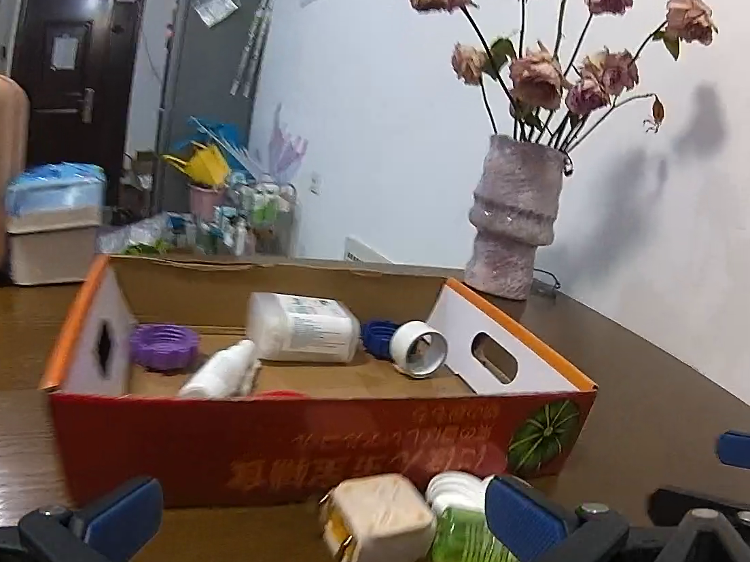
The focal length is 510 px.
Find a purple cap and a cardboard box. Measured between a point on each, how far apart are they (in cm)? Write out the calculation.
Purple cap: at (159, 347), depth: about 36.6 cm
Cardboard box: at (378, 427), depth: about 25.8 cm
Difference across the image: about 15.8 cm
Depth difference = 36.6 - 25.8 = 10.8 cm
Total distance = sqrt(difference across the image^2 + depth difference^2) = sqrt(15.8^2 + 10.8^2) = 19.1 cm
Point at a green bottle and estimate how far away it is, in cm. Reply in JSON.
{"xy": [465, 546], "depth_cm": 23.4}
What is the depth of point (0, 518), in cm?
21.2
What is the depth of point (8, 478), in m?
0.239
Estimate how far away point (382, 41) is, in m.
1.454
